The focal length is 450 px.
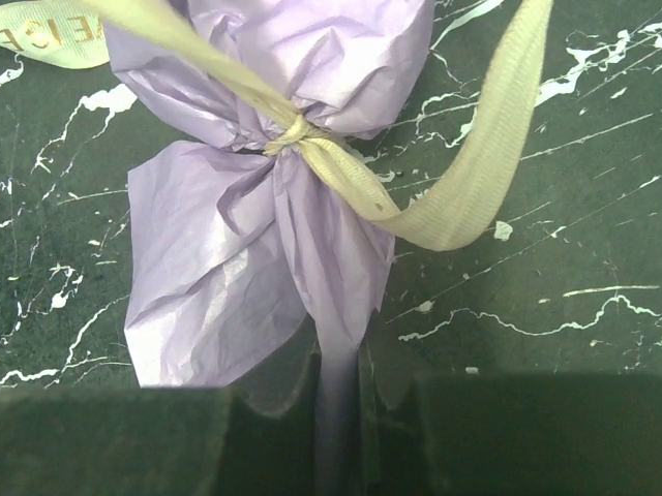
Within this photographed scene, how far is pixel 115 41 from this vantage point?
0.124 m

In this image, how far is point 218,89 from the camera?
0.121m

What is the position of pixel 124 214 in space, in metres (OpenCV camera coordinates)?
(-0.081, -0.013, 0.178)

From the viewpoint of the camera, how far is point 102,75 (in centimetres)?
18.1

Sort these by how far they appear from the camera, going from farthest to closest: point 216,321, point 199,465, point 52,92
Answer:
point 52,92
point 216,321
point 199,465

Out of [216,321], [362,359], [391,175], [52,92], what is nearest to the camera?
[362,359]

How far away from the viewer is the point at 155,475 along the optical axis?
0.030 meters

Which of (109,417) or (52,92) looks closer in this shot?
(109,417)

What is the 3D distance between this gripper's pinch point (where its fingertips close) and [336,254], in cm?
3.8

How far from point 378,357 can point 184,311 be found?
0.064 metres

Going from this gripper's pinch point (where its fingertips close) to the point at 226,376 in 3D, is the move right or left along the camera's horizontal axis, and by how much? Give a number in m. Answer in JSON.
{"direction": "left", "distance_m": 0.030}

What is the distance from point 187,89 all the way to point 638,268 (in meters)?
0.146

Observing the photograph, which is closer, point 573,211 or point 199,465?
point 199,465

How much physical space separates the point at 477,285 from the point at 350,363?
6.9 centimetres

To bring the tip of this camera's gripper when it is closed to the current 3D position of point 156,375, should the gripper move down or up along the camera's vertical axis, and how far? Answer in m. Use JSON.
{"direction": "down", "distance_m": 0.019}

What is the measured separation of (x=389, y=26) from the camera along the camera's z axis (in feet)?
0.365

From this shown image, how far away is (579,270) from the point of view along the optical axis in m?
0.141

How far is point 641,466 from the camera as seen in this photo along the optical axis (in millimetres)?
29

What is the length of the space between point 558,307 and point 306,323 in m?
0.085

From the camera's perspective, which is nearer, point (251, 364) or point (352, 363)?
point (352, 363)

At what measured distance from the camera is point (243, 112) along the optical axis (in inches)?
4.80

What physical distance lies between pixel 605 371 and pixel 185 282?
133mm

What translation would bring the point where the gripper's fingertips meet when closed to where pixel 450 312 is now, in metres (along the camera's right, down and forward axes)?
(0.042, 0.003, 0.001)

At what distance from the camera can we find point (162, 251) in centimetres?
13.0

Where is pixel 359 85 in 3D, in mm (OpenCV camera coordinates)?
(7, -42, 115)

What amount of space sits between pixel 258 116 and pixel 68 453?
0.104 m

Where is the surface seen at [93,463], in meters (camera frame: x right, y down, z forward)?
(-0.016, 0.015, 0.031)
